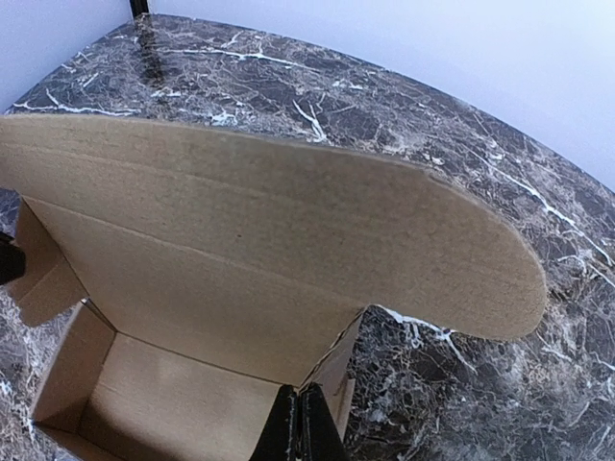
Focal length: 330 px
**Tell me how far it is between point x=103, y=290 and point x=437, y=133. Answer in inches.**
16.1 in

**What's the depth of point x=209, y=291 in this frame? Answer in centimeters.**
12.4 cm

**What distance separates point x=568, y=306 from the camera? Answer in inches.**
10.9 in

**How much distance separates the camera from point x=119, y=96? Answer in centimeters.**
39.3 cm

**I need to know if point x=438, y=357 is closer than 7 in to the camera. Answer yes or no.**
No

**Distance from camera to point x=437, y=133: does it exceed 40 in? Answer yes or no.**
No

